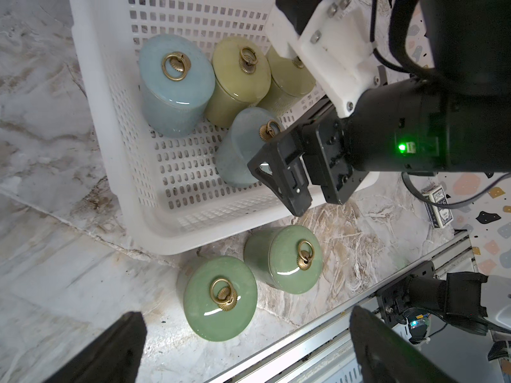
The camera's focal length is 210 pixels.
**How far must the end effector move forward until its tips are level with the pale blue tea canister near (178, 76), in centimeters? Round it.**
Around 18 centimeters to go.

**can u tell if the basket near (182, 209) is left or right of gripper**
Left.

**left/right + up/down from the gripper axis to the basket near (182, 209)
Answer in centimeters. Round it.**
The sideways and vertical offset from the gripper's axis to the basket near (182, 209) is 9 centimeters left and 6 centimeters down.

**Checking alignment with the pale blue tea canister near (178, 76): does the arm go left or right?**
Left, as far as I can tell.

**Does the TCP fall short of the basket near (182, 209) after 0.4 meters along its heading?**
Nope

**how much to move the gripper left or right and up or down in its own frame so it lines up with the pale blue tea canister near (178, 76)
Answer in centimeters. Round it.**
The gripper should go 7 centimeters left and 9 centimeters up.

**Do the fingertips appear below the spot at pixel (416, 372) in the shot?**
Nope.

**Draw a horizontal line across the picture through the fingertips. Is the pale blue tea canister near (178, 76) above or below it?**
The pale blue tea canister near (178, 76) appears above the fingertips in the picture.

